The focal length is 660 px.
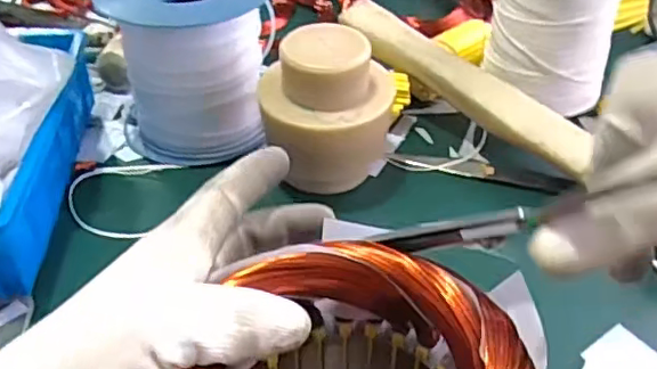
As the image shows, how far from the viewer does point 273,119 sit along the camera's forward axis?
54.3 centimetres

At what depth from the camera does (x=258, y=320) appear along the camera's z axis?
0.779 feet

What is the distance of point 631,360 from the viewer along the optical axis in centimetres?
45.3

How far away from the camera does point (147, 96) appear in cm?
60.2

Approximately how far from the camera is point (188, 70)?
593mm

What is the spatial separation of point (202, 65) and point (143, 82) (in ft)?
0.180

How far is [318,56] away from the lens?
52.8 centimetres

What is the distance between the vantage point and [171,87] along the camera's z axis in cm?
59.7

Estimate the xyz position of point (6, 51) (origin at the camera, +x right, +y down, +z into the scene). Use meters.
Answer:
(-0.238, -0.098, 0.488)

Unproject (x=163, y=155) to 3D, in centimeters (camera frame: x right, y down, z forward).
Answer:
(-15.4, -2.7, 61.8)

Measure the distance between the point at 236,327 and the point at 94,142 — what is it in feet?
1.524

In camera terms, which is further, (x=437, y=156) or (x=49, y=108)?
(x=437, y=156)

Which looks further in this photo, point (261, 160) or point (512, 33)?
point (512, 33)

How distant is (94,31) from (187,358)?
62.2 cm

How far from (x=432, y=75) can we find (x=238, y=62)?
0.182 m

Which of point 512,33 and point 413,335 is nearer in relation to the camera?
point 413,335

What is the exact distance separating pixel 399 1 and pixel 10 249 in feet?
2.146

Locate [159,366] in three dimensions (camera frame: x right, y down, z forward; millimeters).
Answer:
(-57, 61, 221)

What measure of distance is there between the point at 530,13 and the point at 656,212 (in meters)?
0.434

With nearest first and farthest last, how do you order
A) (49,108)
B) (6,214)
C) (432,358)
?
(432,358), (6,214), (49,108)

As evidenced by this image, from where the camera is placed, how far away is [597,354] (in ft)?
1.498

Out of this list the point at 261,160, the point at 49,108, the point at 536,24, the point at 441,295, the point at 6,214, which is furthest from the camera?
the point at 536,24

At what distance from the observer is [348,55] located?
525 millimetres
